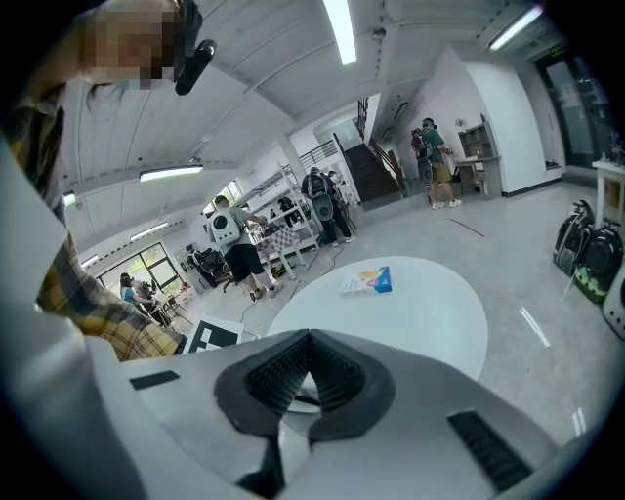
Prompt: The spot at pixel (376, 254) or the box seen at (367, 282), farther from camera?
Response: spot at pixel (376, 254)

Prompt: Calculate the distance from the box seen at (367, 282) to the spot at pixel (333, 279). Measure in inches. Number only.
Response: 5.7

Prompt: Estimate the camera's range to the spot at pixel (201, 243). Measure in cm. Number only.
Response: 463.3

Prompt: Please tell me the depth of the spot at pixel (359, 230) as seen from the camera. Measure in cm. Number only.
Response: 300.2

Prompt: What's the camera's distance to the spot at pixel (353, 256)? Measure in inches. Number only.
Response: 84.1

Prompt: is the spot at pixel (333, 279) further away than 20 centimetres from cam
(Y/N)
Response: Y

